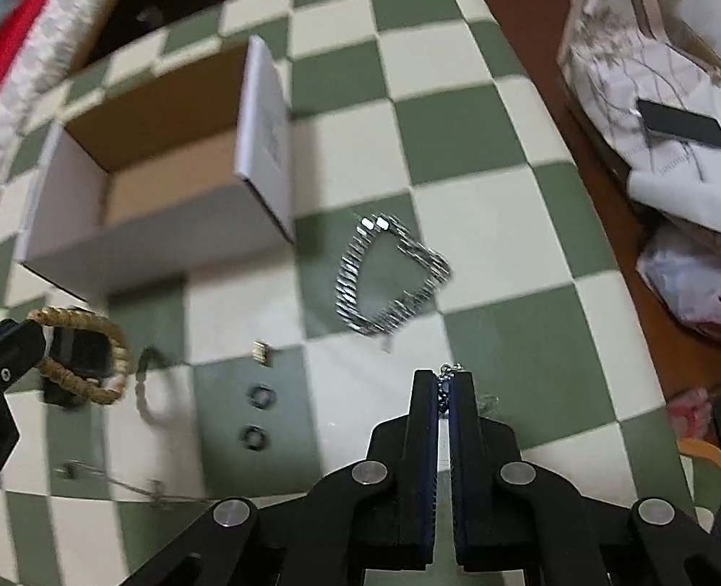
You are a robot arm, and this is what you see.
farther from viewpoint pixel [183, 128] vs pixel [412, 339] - pixel [183, 128]
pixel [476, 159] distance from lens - 26.1 cm
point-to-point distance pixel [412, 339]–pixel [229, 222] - 11.6 cm
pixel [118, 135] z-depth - 29.6 cm
